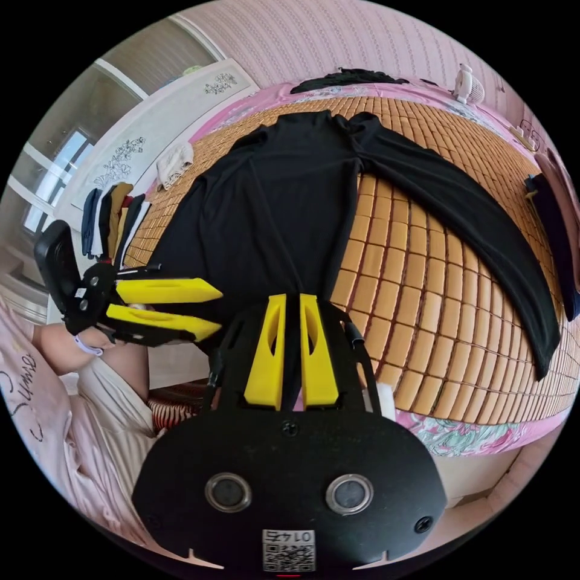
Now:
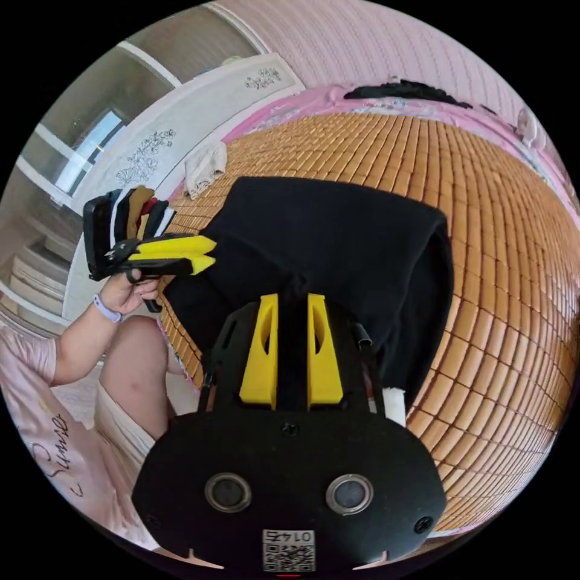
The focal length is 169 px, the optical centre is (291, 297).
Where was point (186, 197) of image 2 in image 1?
[160, 191]
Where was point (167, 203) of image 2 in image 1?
[143, 196]
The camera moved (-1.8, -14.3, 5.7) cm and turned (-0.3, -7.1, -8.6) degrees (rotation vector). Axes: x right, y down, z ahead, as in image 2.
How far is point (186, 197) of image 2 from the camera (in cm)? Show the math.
Match in image 1: (160, 191)
Lens distortion: too large to triangulate
Depth ≈ 49.7 cm
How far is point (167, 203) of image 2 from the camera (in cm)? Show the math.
Match in image 1: (143, 196)
Lens distortion: too large to triangulate
Depth ≈ 43.7 cm
